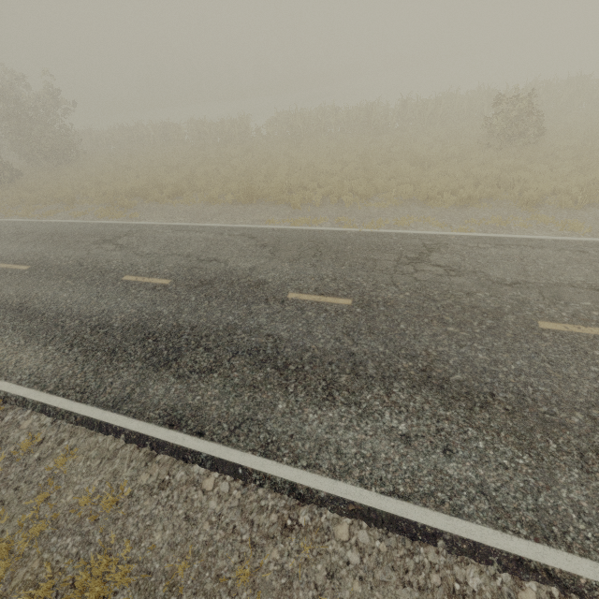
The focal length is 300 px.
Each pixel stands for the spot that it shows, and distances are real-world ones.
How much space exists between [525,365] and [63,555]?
23.9ft

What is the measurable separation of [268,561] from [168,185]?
16738 millimetres

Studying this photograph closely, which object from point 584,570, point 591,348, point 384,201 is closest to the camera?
point 584,570

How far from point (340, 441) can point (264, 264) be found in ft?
17.1

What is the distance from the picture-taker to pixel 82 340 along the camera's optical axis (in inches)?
270

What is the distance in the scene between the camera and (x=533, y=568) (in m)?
3.24

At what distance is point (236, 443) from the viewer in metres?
4.64

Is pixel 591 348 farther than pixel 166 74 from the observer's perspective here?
No

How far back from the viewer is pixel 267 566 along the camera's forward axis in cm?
361

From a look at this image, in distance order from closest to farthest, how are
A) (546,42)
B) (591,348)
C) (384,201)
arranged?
1. (591,348)
2. (384,201)
3. (546,42)

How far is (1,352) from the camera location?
6.94 meters

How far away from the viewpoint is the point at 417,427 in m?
4.44

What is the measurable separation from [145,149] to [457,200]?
75.1ft

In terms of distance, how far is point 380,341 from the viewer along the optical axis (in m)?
5.71

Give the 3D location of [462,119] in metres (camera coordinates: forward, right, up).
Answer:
(18.33, 9.99, 11.03)

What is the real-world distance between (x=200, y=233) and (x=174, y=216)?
9.80 feet

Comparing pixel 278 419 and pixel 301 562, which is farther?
pixel 278 419

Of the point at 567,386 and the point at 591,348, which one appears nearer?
the point at 567,386

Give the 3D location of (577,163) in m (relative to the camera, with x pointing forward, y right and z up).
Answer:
(11.01, 10.20, 5.01)

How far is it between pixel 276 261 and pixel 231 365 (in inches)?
140
